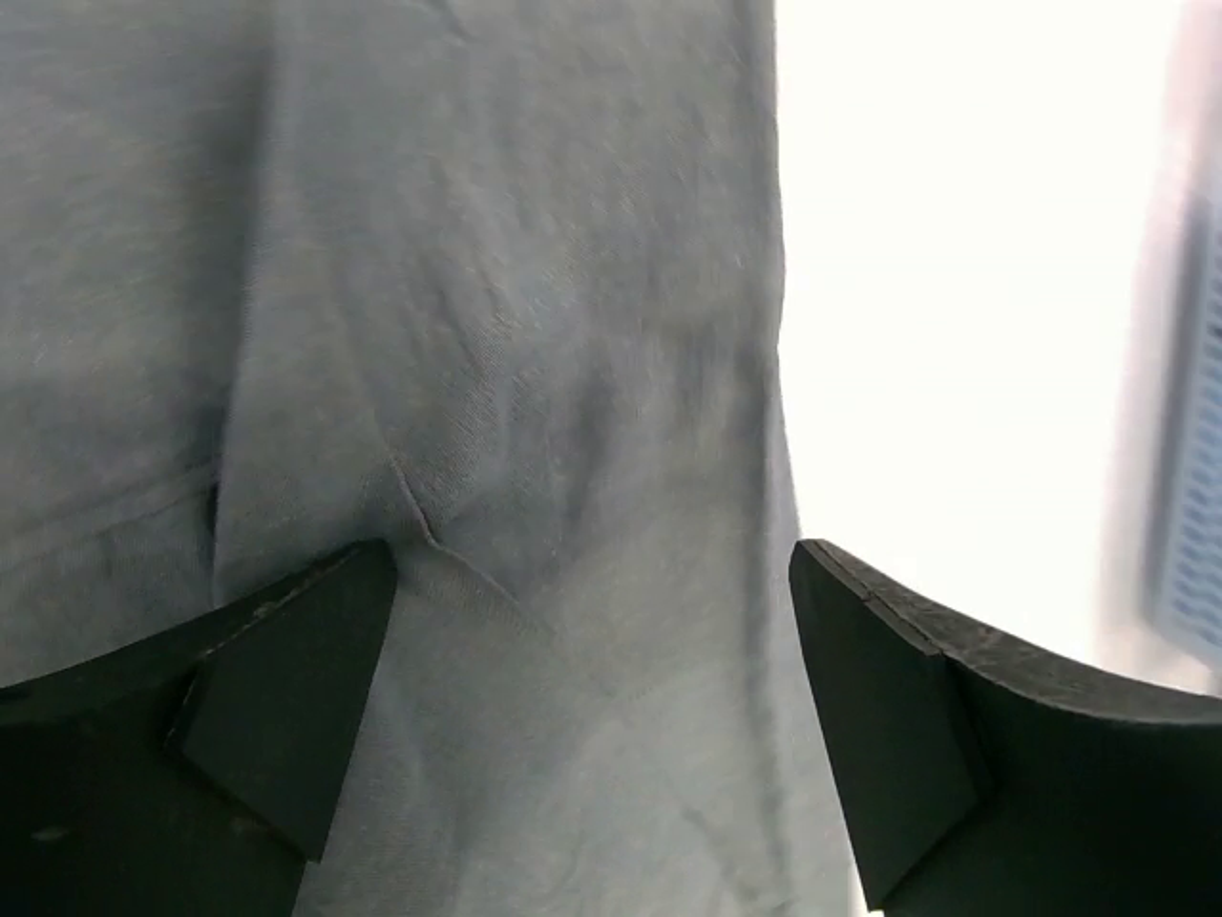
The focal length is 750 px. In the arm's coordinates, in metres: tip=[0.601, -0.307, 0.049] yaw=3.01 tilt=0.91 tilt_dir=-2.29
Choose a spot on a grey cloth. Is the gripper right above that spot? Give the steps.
Grey cloth: pixel (516, 287)
Going straight down, the gripper lands at: (535, 529)
Error right in the image ≈ -0.005 m
Error up in the image ≈ 0.053 m
Image right, in the arm's axes = (cos(yaw), sin(yaw)) = (cos(3.01), sin(3.01)) = (-0.991, 0.131)
Image up, in the arm's axes = (-sin(yaw), cos(yaw)) = (-0.131, -0.991)
Move = error right × image right + error up × image up = -0.005 × (-0.991, 0.131) + 0.053 × (-0.131, -0.991) = (-0.002, -0.053) m
Goal = tip + move = (0.601, -0.307) + (-0.002, -0.053) = (0.599, -0.360) m
Distance to move = √((-0.002)² + (-0.053)²) = 0.053 m
Lined up (within 0.02 m)? 0.053 ≥ 0.02, so no
